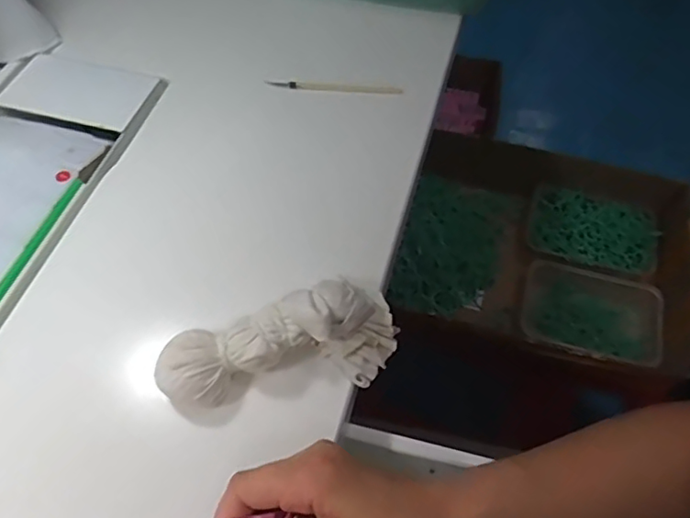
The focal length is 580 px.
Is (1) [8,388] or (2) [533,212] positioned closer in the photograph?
(1) [8,388]

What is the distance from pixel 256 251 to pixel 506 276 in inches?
12.91

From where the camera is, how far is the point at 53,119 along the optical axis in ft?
1.790

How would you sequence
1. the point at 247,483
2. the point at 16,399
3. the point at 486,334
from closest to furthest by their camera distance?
the point at 247,483, the point at 486,334, the point at 16,399

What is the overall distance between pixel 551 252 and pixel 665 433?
1.365 feet

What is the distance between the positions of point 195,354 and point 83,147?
9.64 inches

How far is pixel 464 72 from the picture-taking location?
4.821 feet

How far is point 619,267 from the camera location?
709 millimetres

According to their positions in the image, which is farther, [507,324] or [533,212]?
[533,212]

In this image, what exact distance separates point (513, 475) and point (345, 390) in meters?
0.134

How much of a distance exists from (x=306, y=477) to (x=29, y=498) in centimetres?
51.9

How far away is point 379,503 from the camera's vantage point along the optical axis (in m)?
0.289

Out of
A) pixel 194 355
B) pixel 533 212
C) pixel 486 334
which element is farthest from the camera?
pixel 533 212

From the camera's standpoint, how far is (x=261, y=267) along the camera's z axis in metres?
0.774

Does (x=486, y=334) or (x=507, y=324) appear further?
(x=507, y=324)

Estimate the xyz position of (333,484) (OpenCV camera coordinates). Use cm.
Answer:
(-0.5, 11.1, 28.8)

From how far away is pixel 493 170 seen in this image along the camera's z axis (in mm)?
790

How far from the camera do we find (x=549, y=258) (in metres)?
0.720

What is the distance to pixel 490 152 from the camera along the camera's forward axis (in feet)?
2.533

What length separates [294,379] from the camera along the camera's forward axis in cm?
40.8

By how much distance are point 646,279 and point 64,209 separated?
640 millimetres

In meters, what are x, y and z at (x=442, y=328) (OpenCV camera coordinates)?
(0.107, 0.075, 0.625)

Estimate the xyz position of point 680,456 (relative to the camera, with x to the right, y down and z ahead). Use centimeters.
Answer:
(19.3, 11.4, 32.1)
